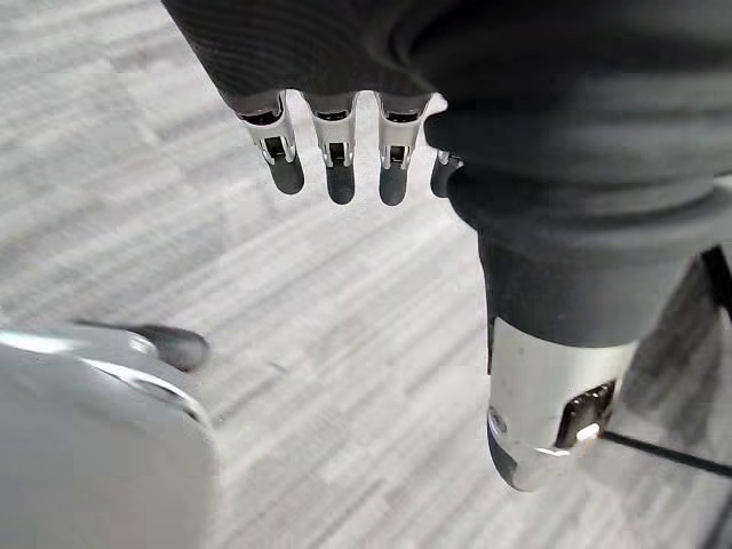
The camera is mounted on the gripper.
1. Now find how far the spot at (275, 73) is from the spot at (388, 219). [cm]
58.6 centimeters or so.
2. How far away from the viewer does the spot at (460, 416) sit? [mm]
Roughly 708 millimeters from the viewpoint.
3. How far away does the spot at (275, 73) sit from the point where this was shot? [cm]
The camera is 8.8 centimeters from the spot at (275, 73).
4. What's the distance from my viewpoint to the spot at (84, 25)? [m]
0.499 meters or so.
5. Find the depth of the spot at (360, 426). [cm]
Approximately 61.7 centimeters.
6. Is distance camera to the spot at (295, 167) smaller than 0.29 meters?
yes
